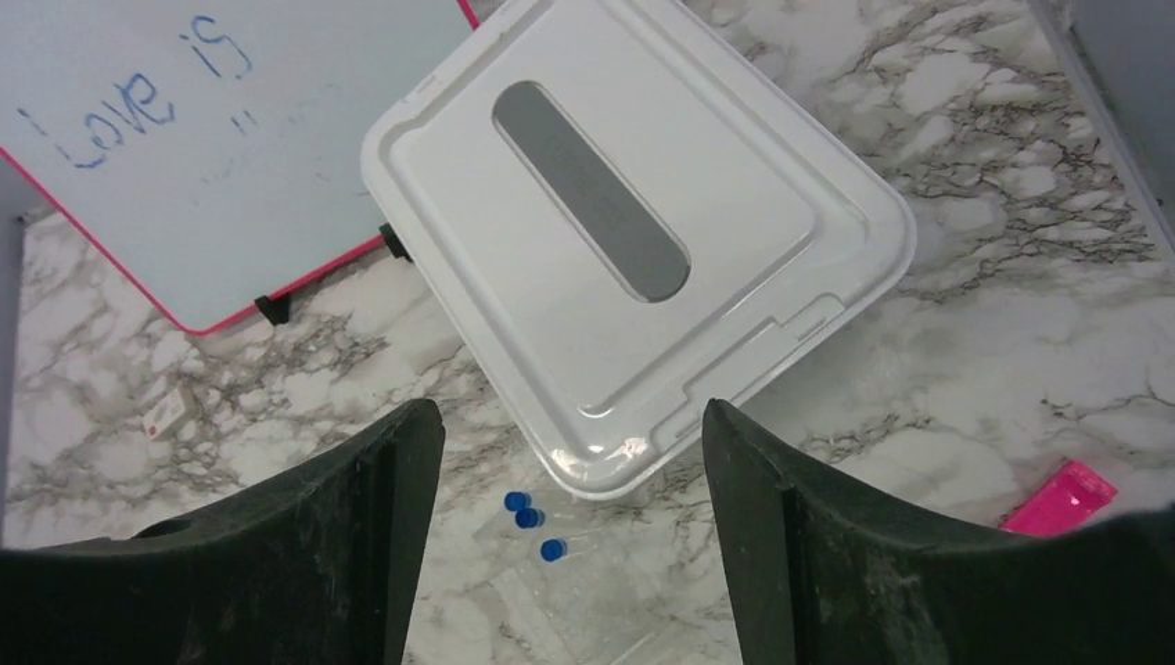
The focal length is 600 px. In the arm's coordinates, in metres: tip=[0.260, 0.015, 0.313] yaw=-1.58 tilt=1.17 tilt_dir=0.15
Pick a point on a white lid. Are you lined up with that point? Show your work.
White lid: at (593, 121)
Going straight down, the gripper lands at: (736, 466)
Error right in the picture ≈ -0.043 m
Error up in the picture ≈ 0.182 m
Picture right, in the arm's axes = (cos(yaw), sin(yaw)) = (cos(-1.58), sin(-1.58)) = (-0.009, -1.000)
Picture up, in the arm's axes = (-sin(yaw), cos(yaw)) = (1.000, -0.009)
Move = error right × picture right + error up × picture up = -0.043 × (-0.009, -1.000) + 0.182 × (1.000, -0.009) = (0.182, 0.041) m
Goal = tip + move = (0.260, 0.015) + (0.182, 0.041) = (0.442, 0.056) m
Length of the move = √(0.182² + 0.041²) = 0.187 m
Lined up (within 0.02 m)? 0.187 ≥ 0.02, so no
